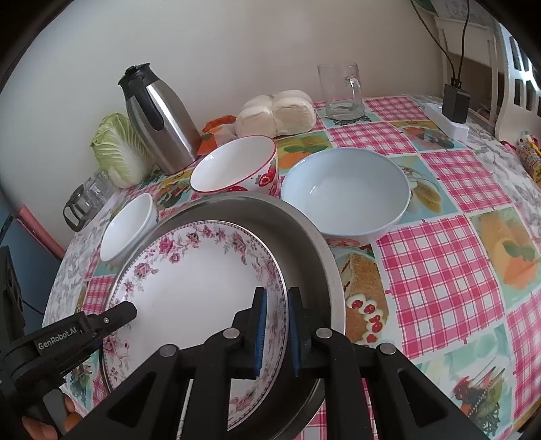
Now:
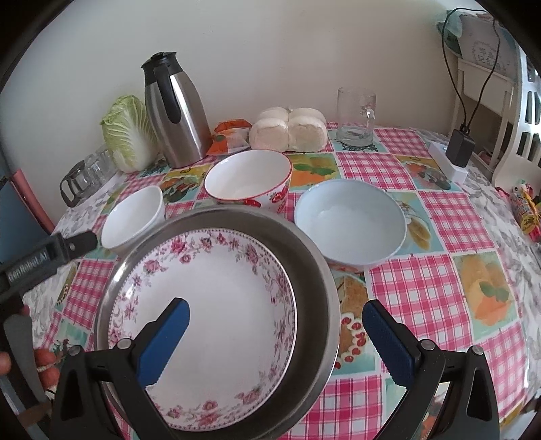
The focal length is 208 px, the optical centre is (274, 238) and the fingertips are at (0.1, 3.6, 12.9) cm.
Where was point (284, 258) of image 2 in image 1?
[279, 242]
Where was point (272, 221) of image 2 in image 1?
[257, 201]
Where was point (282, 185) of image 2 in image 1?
[267, 166]
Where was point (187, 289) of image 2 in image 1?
[180, 289]
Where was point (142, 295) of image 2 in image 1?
[135, 300]
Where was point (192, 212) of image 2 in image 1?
[180, 211]
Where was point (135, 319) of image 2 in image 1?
[129, 325]
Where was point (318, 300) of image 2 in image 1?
[317, 282]
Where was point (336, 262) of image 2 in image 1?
[335, 236]
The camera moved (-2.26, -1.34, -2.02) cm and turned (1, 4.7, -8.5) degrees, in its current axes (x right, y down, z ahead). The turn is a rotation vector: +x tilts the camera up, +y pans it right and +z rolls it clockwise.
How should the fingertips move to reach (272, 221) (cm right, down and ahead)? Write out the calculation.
In image 1: (257, 201)
Lens distortion: small
Without the rotation = (257, 201) rotated by (-1, -4.7, 8.5) degrees = (245, 201)
Disparity in x = 245 − 272 = -27 px
Pixels from centre = 245 − 274 = -29 px
Depth = (focal length × move right − pixels from centre × move ahead) / disparity = (208 × (-2.26) − (-29) × (-2.02)) / (-27) = (-470.08 − 58.58) / (-27) = -528.66 / (-27) = 19.6 cm
Right of the camera = (x − centre x) × depth / focal length = (272 − 274) × 19.6 / 208 = -0.2 cm
Down from the camera = (y − centre y) × depth / focal length = (221 − 238) × 19.6 / 208 = -1.6 cm
From the fingertips = (right, down, depth) − fingertips = (-0.2, -1.6, 19.6) − (0.1, 3.6, 12.9) = (-0.3, -5.2, 6.7) cm
Between the fingers? no
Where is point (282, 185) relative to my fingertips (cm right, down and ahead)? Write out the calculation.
In image 1: (267, 166)
Lens distortion: small
Without the rotation = (267, 166) rotated by (-1, -4.7, 8.5) degrees = (260, 168)
Disparity in x = 260 − 282 = -22 px
Pixels from centre = 260 − 274 = -14 px
Depth = (focal length × move right − pixels from centre × move ahead) / disparity = (208 × (-2.26) − (-14) × (-2.02)) / (-22) = (-470.08 − 28.28) / (-22) = -498.36 / (-22) = 22.7 cm
Right of the camera = (x − centre x) × depth / focal length = (282 − 274) × 22.7 / 208 = 0.9 cm
Down from the camera = (y − centre y) × depth / focal length = (185 − 238) × 22.7 / 208 = -5.8 cm
From the fingertips = (right, down, depth) − fingertips = (0.9, -5.8, 22.7) − (0.1, 3.6, 12.9) = (0.8, -9.4, 9.8) cm
Between the fingers? no
